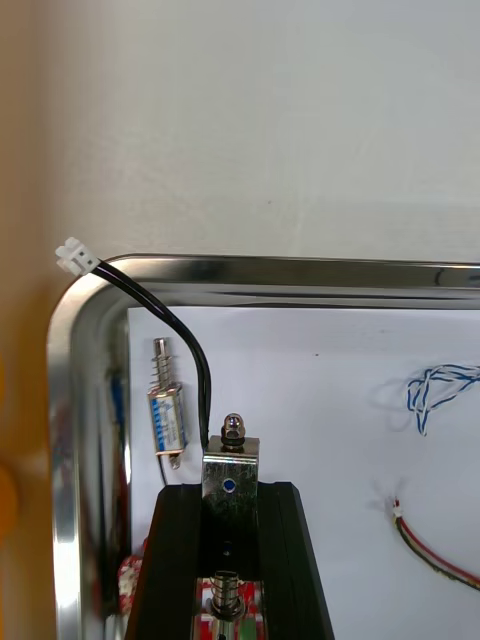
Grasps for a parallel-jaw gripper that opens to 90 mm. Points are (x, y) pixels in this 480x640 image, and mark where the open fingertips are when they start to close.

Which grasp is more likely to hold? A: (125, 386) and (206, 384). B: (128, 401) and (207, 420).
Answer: B

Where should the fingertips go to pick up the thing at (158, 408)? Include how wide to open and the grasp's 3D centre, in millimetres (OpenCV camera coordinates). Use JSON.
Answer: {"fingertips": [[129, 407], [204, 422]], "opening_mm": 37, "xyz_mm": [-31, 51, 190]}

